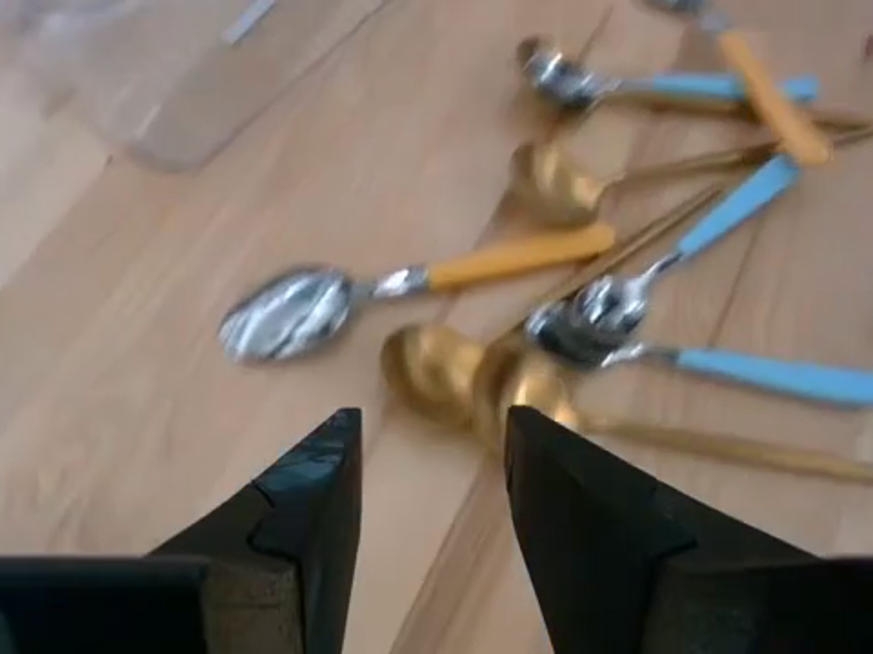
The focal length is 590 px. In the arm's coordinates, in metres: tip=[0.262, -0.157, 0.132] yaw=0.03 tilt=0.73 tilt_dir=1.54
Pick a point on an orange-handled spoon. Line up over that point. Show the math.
Orange-handled spoon: at (402, 289)
Going straight down, the gripper lands at: (376, 507)
Gap right in the picture ≈ 0.012 m
Gap up in the picture ≈ 0.097 m
Picture right, in the arm's axes = (cos(yaw), sin(yaw)) = (cos(0.03), sin(0.03)) = (1.000, 0.030)
Picture up, in the arm's axes = (-sin(yaw), cos(yaw)) = (-0.030, 1.000)
Move = gap right × picture right + gap up × picture up = 0.012 × (1.000, 0.030) + 0.097 × (-0.030, 1.000) = (0.009, 0.097) m
Target = tip + move = (0.262, -0.157) + (0.009, 0.097) = (0.271, -0.060) m
Distance to move = √(0.009² + 0.097²) = 0.097 m
Lined up before moving (within 0.02 m)? 0.097 ≥ 0.02, so no
